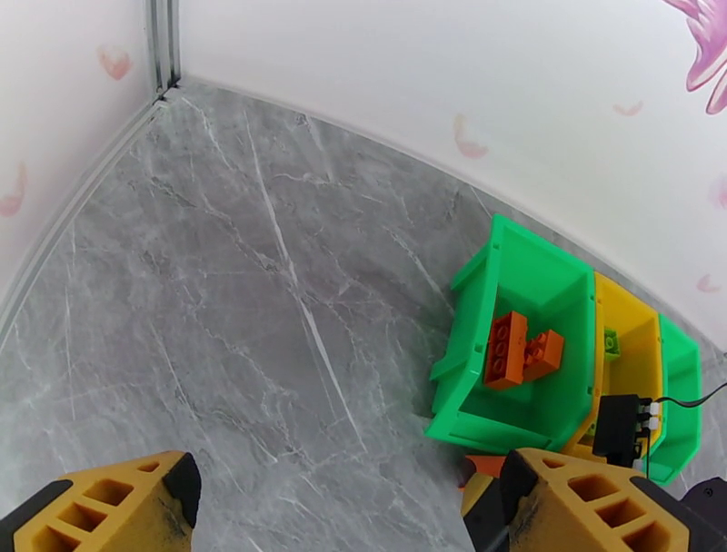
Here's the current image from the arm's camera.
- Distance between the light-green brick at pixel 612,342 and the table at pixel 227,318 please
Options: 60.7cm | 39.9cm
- 39.9cm
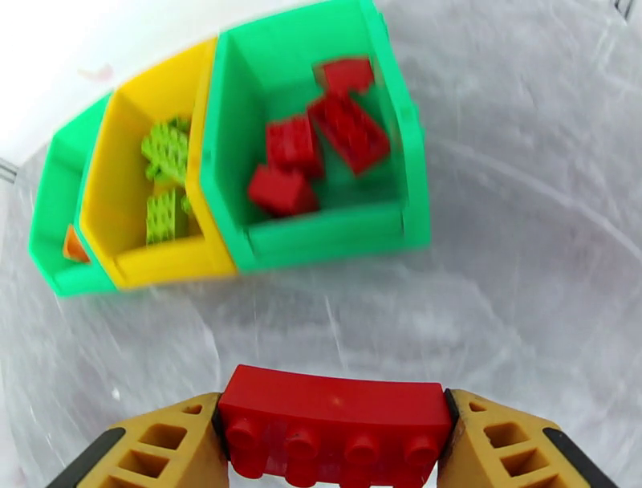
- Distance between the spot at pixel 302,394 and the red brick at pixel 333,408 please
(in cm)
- 0.9cm
